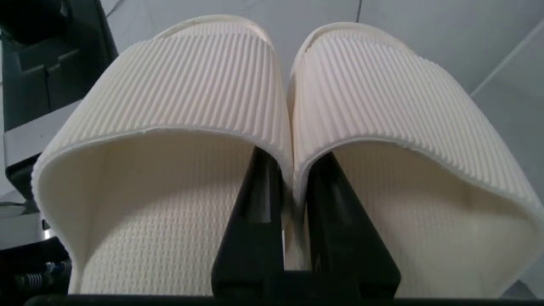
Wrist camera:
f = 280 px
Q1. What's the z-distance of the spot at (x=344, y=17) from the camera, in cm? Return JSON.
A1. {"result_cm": 69.1}

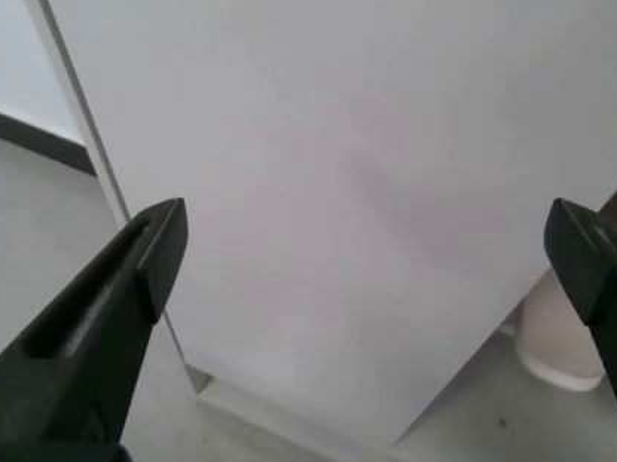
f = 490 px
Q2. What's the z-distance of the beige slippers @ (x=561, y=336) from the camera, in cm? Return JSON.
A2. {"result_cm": 32.4}

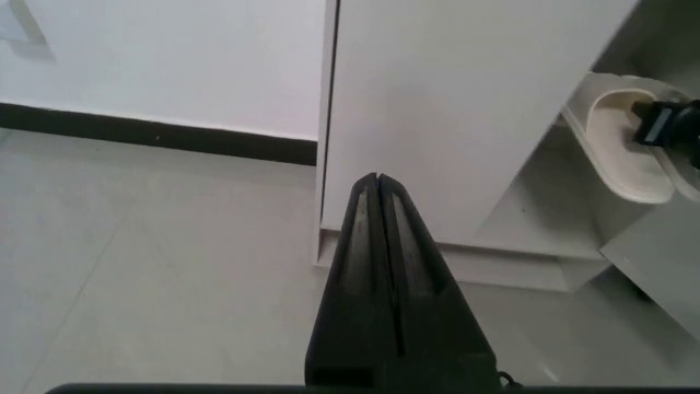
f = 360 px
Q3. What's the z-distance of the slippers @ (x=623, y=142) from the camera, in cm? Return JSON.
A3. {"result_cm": 33.5}

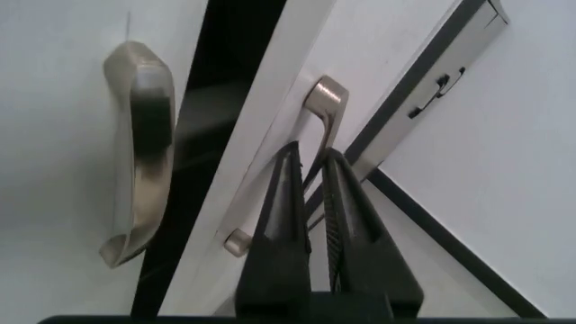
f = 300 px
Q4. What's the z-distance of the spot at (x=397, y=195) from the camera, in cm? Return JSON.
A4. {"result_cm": 117.0}

